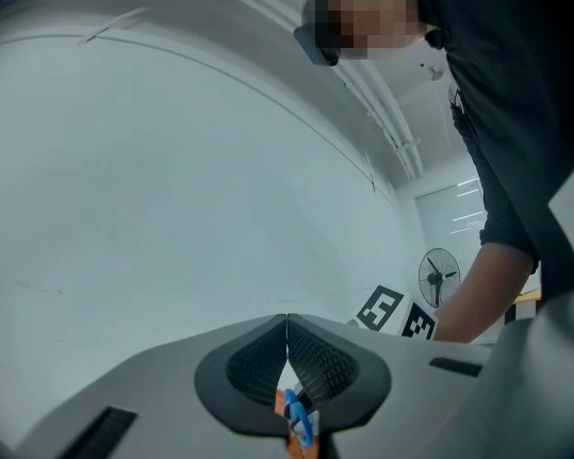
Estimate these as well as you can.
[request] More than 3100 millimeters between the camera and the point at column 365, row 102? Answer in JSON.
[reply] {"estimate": false}
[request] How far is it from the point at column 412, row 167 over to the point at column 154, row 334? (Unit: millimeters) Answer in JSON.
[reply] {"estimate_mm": 3150}
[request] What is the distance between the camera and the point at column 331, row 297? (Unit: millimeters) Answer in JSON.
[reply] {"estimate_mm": 722}
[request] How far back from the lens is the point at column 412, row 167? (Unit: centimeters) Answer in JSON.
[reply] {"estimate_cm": 206.7}
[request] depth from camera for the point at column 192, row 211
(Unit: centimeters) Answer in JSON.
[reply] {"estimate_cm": 43.0}
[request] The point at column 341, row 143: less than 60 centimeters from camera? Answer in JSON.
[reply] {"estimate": false}
